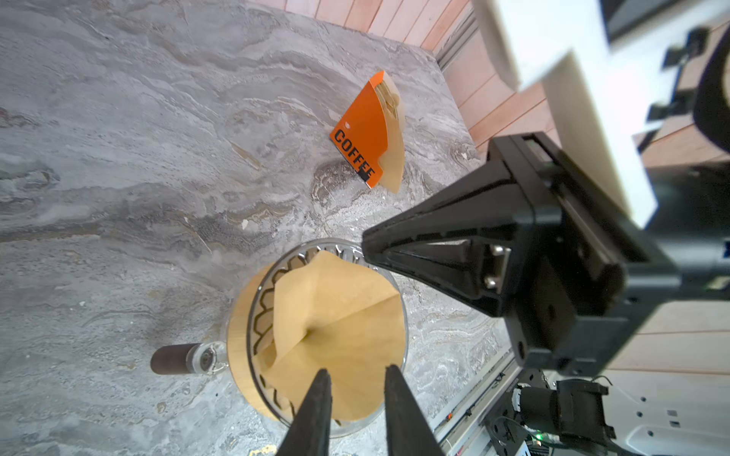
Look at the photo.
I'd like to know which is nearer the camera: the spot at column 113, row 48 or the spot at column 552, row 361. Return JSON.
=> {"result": "spot at column 552, row 361"}
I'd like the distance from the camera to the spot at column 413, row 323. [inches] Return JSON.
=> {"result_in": 16.3}
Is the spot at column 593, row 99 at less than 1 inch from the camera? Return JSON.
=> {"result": false}
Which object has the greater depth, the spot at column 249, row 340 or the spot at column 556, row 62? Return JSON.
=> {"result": "spot at column 249, row 340"}
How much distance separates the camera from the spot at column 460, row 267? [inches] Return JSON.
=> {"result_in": 5.8}
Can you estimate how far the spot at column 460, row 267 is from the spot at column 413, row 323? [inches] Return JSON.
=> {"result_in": 11.5}
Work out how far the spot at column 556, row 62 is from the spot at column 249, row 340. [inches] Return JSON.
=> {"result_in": 6.4}
